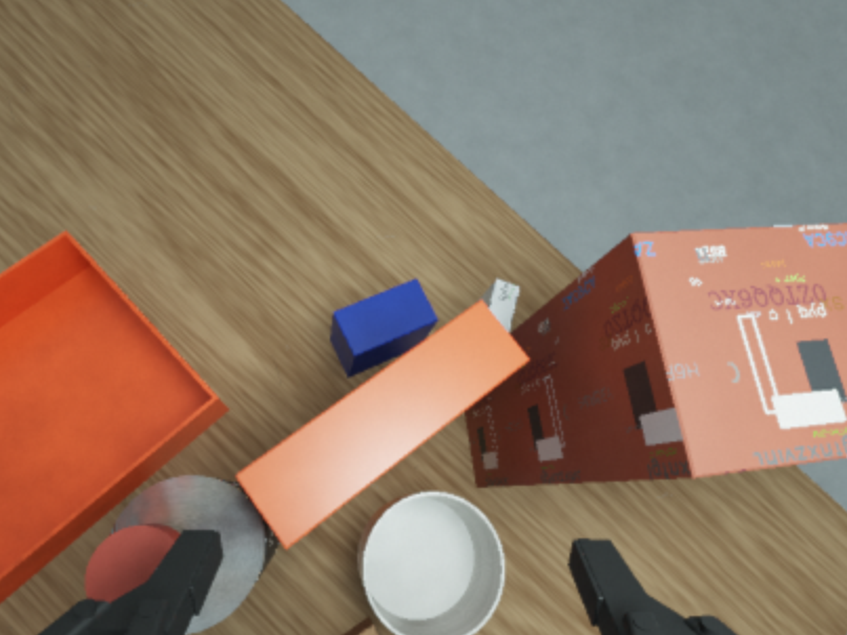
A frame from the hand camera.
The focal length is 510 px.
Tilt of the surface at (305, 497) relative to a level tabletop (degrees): 0°
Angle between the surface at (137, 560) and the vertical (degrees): 90°
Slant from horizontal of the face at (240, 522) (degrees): 65°
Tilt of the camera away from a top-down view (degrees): 23°
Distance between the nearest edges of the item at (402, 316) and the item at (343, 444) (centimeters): 2.3 centimeters
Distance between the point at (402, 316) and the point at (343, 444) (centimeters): 15.5 centimeters
